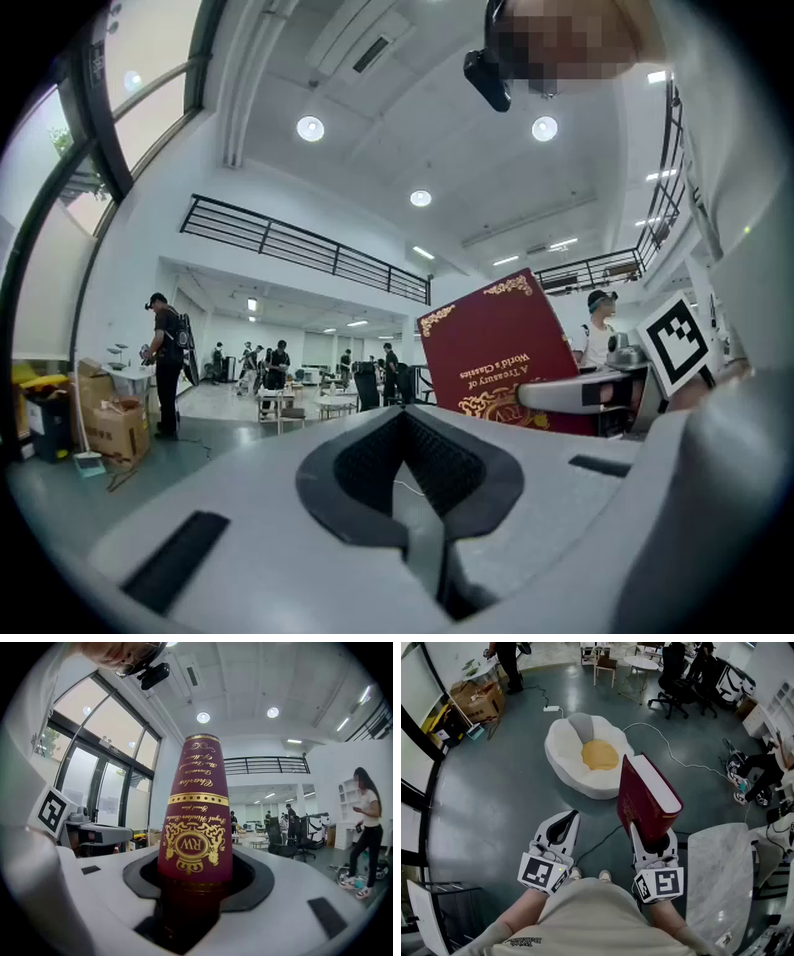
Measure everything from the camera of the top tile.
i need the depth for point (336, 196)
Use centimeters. Around 409.6 centimeters.
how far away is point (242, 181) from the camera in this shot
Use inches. It's about 108.5 inches away.
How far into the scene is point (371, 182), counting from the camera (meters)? Somewhere near 4.800 meters.
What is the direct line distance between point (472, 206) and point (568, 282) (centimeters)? Around 381.4 centimeters, point to point.
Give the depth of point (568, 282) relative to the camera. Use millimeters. I'd say 4367 millimeters.
